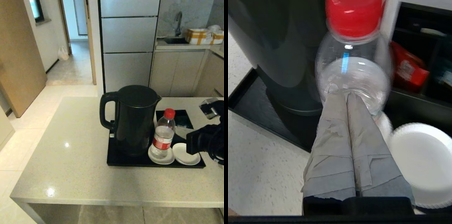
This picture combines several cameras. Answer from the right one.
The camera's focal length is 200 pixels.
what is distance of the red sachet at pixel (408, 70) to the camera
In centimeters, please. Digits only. 26.5
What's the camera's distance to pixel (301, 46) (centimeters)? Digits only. 18.4
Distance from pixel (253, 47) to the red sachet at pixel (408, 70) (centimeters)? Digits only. 18.7
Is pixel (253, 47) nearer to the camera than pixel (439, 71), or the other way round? pixel (253, 47)
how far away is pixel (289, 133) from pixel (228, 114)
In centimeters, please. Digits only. 11.6
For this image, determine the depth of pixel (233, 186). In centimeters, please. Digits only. 27.6
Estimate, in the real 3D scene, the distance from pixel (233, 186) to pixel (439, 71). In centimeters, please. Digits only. 31.3
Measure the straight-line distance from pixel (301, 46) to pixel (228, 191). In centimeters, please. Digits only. 22.8
